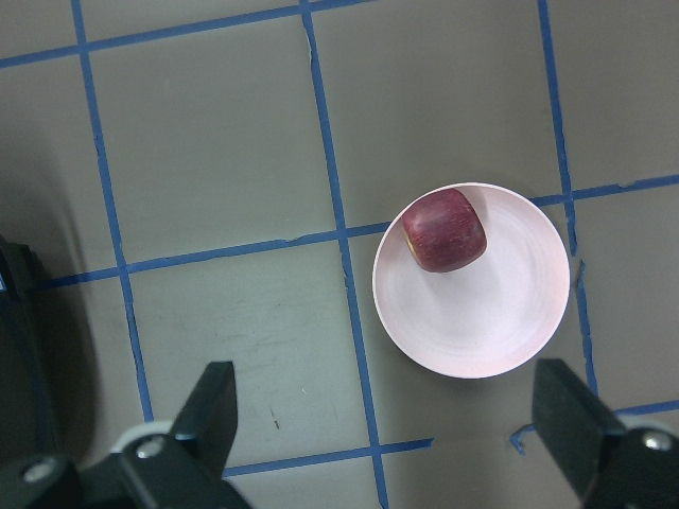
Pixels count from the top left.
Operator: What's the camera's distance to the bowl located at (474, 320)? Report lengths in inches.
Robot: 20.4
Operator: In which direction and by how much should the end effector translate sideways to align with the bowl located at (474, 320)? Report lengths in inches.
Robot: right by 4.4
Operator: quick check: the apple located at (441, 225) left or right of the tool tip
Robot: right
Operator: Teleop check — nudging the hand 22 inches forward, would it still be short of the apple located at (441, 225)?
Robot: No
